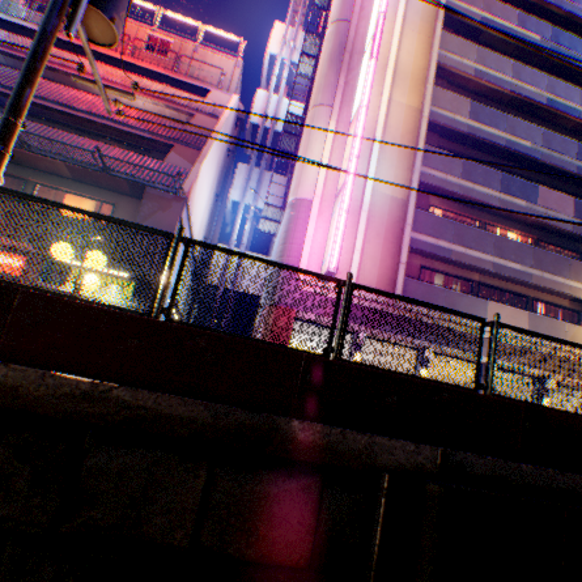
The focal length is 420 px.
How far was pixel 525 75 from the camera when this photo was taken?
21164 millimetres

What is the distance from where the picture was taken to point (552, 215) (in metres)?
19.2

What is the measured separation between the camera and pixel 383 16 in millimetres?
18339

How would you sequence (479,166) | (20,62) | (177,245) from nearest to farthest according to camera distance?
(177,245) < (479,166) < (20,62)

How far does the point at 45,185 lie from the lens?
53.4 ft

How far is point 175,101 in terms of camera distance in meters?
21.4

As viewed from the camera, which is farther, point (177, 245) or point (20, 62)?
point (20, 62)

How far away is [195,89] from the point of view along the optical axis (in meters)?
24.2

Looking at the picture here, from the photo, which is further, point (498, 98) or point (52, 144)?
point (498, 98)

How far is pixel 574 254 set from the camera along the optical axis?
68.1ft

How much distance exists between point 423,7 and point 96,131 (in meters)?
16.1

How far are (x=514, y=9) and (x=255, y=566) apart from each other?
1084 inches

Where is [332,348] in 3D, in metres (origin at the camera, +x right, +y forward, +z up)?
(0.55, 5.39, -0.77)

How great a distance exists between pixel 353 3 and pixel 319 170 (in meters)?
8.89

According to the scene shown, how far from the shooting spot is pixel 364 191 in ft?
58.1

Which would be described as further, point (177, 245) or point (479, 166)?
point (479, 166)

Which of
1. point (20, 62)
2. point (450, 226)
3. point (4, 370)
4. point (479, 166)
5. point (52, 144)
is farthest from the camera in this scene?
point (20, 62)

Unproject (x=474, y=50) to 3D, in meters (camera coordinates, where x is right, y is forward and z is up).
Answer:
(8.85, 20.93, 11.42)

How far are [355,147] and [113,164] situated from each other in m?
8.70

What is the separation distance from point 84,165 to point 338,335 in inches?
512

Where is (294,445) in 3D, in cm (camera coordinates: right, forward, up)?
(4, 416, -159)

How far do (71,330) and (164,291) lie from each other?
1.11 meters

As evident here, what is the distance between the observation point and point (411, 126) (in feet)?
63.2
